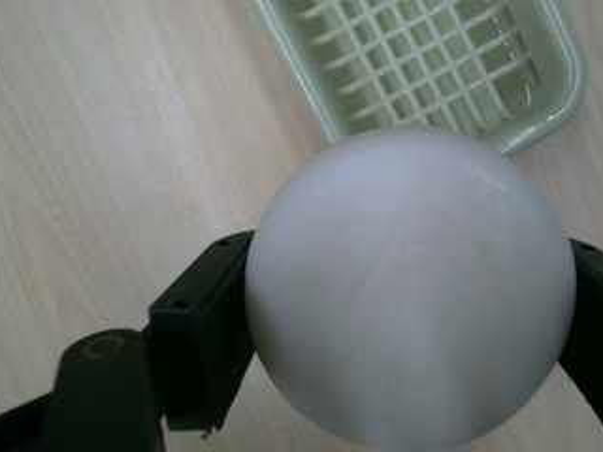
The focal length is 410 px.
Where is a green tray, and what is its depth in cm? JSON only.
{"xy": [468, 66], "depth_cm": 14.7}
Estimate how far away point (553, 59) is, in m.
0.131
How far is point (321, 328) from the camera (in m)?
0.072
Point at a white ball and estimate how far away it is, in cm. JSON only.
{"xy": [411, 264], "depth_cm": 6.8}
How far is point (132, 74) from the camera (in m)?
0.161
